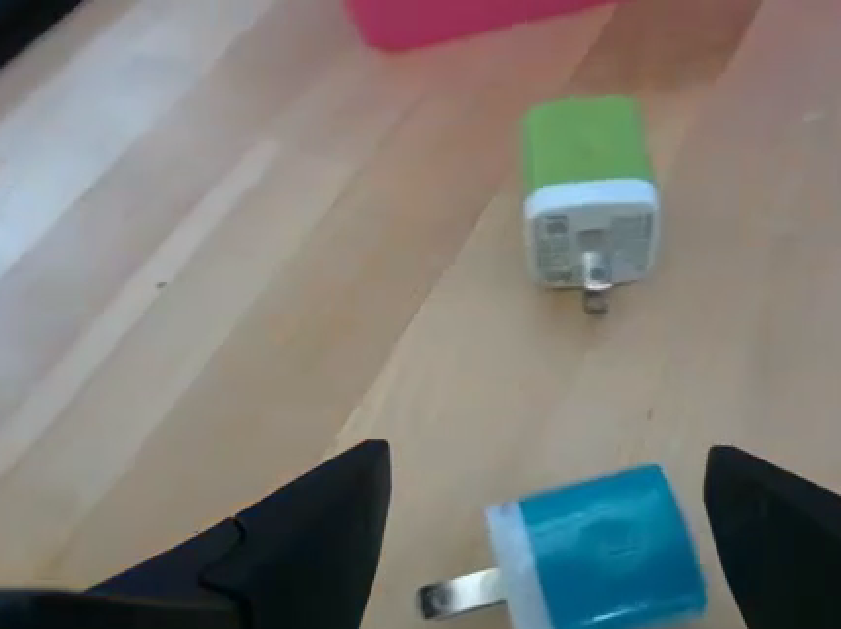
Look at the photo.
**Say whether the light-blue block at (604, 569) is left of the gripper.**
No.

